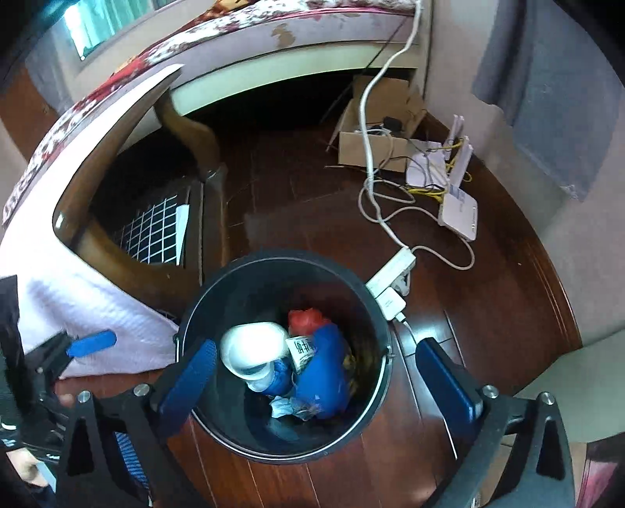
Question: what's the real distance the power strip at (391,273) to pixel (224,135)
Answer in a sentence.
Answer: It comes to 883 mm.

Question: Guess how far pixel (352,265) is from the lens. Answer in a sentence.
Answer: I'd say 540 mm.

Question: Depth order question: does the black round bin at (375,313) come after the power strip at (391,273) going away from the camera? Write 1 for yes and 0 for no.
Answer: 0

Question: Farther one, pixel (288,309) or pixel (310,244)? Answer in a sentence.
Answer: Pixel (310,244) is deeper.

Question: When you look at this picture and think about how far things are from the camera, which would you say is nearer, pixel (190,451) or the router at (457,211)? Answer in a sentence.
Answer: It looks like pixel (190,451) is nearer.

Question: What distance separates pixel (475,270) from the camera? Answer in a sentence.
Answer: Its depth is about 487 mm.

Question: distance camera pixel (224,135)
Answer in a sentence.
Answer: Its depth is about 851 mm.

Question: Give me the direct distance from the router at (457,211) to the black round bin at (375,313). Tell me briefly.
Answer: Close to 449 mm.

